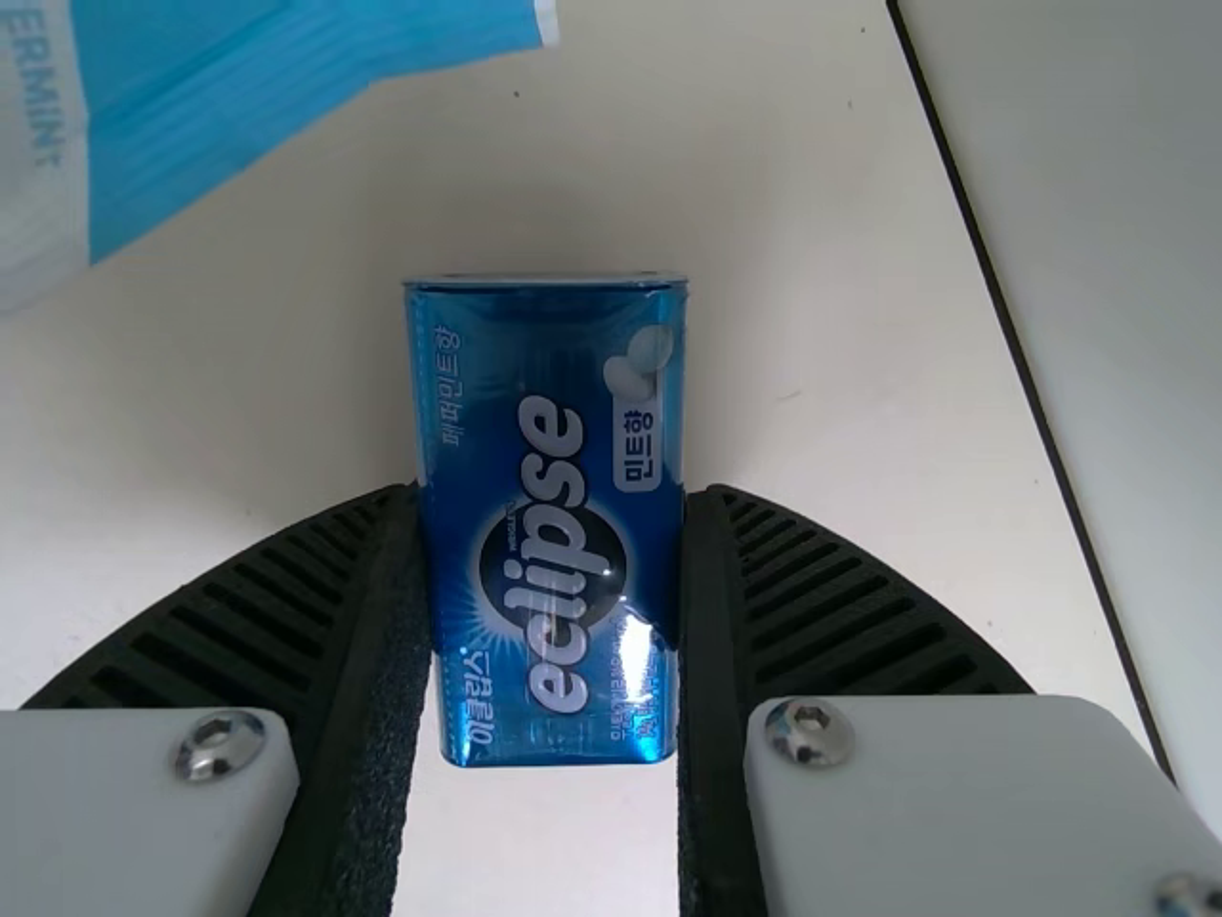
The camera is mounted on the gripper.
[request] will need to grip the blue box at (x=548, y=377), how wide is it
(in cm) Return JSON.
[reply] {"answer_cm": 3.7}
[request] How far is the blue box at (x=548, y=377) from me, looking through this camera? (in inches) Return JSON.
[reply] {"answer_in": 3.9}
